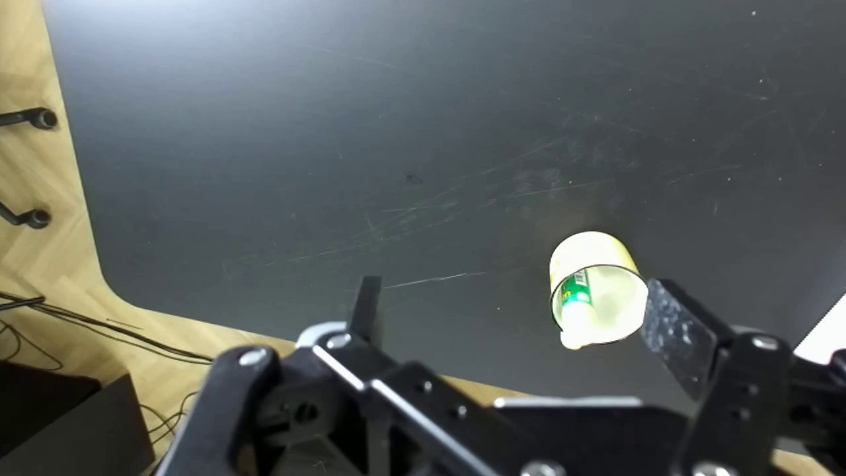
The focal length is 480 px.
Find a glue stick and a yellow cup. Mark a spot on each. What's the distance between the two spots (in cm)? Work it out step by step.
Glue stick: pixel (576, 297), depth ≈ 47.6 cm
Yellow cup: pixel (587, 249), depth ≈ 48.8 cm
Offset in the image plane ≈ 4.9 cm
Depth offset = 48.8 − 47.6 = 1.2 cm
Distance = √(offset in the image plane² + depth offset²) = √(4.9² + 1.2²) = 5.0 cm
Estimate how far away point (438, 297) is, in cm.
60.8
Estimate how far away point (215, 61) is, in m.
0.52
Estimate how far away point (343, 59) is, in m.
0.50
